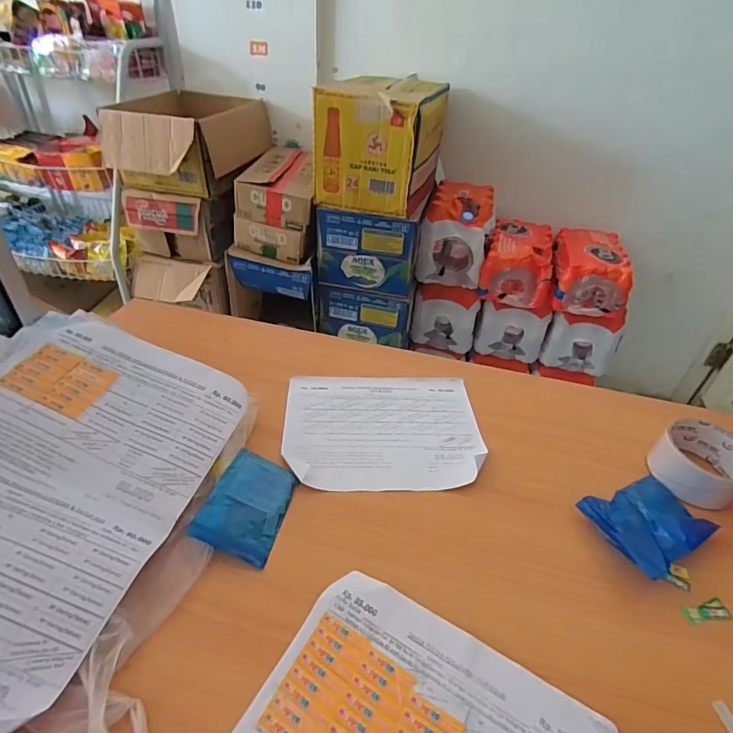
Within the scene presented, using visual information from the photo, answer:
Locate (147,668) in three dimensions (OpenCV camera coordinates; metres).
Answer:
(-0.149, 0.206, 0.303)

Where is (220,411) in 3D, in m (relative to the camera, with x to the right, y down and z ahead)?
(-0.143, 0.044, 0.435)

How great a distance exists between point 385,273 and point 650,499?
950 mm

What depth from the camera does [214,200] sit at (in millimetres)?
1312

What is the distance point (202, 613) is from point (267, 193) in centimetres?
111.6

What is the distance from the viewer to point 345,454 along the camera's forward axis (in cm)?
45.9

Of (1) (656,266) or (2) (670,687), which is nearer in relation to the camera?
(2) (670,687)

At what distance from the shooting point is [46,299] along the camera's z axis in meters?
1.794

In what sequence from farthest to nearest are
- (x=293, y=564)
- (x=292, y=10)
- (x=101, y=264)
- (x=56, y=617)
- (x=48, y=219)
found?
(x=48, y=219) > (x=101, y=264) > (x=292, y=10) > (x=293, y=564) > (x=56, y=617)

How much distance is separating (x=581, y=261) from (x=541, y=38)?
76.0 centimetres

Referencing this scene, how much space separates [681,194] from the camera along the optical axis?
143.0cm

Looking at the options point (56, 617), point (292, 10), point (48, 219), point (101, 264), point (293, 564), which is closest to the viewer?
point (56, 617)

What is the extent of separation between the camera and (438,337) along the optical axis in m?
1.440

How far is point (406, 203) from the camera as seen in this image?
3.781 ft

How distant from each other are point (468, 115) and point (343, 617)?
1.613 metres

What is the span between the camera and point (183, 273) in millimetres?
1367

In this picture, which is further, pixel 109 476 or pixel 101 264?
pixel 101 264

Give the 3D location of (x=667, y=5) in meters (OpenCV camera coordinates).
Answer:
(0.824, -0.989, 1.218)

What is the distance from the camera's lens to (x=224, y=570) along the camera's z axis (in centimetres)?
35.7

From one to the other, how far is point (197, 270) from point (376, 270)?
0.558 m

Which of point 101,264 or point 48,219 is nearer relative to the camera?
point 101,264

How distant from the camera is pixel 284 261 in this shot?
1308mm

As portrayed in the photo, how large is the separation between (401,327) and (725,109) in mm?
1129
